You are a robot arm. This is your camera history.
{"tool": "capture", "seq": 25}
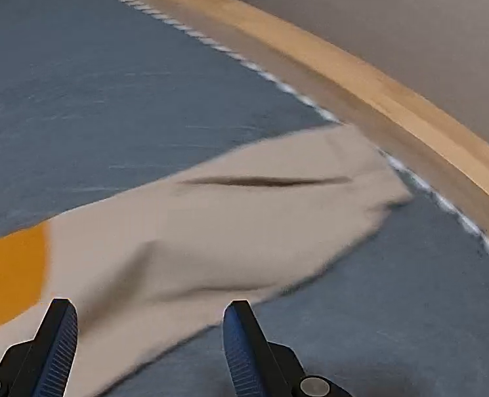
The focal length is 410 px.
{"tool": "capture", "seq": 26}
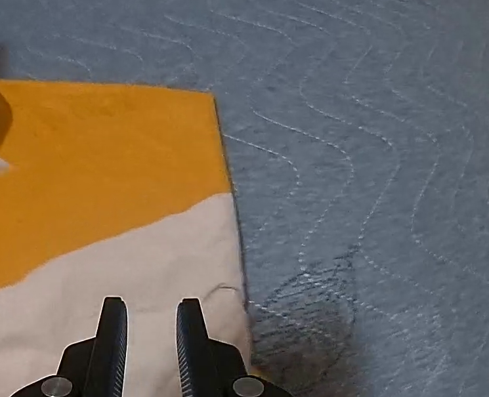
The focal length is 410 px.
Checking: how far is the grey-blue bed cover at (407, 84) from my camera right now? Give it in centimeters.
39.5 cm
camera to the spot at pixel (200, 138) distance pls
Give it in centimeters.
31.3 cm
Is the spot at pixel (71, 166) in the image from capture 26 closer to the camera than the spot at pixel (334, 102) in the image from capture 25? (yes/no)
yes
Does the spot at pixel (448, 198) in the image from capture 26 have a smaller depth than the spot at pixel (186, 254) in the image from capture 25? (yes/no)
no
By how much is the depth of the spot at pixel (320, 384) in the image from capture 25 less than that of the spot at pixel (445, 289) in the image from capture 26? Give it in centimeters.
21.5 cm
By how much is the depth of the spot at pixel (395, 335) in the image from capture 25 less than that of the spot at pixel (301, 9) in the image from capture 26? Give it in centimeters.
15.8 cm
